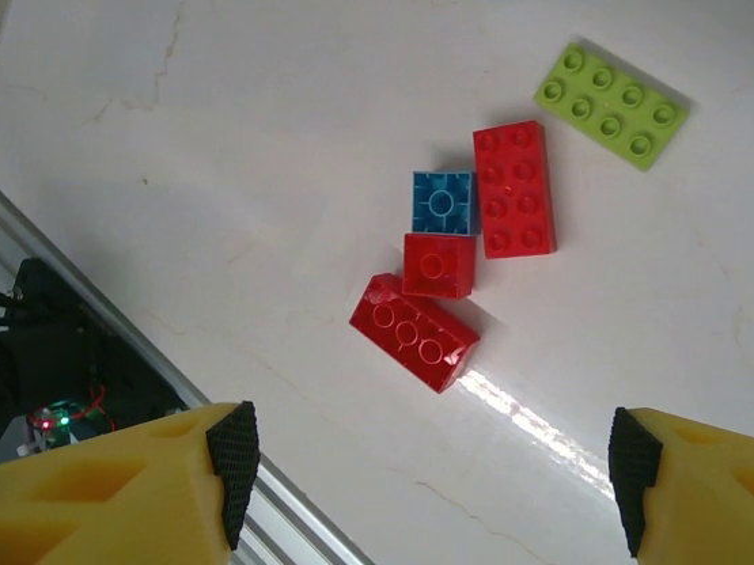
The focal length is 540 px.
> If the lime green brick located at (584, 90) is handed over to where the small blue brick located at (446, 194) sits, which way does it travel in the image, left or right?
Left.
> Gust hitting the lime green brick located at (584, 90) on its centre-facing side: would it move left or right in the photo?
Right.
